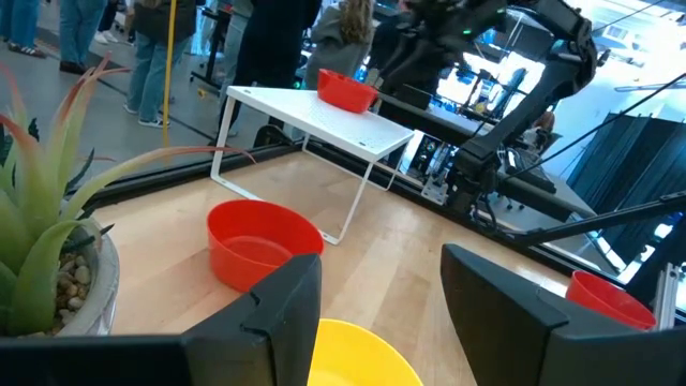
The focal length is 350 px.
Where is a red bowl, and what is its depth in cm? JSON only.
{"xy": [344, 92], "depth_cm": 61.0}
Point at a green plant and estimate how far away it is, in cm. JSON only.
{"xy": [39, 223], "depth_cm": 16.5}
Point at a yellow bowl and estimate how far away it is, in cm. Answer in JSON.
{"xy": [356, 359], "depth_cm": 26.5}
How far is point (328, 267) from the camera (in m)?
0.413
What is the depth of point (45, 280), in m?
0.173
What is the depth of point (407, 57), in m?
0.530
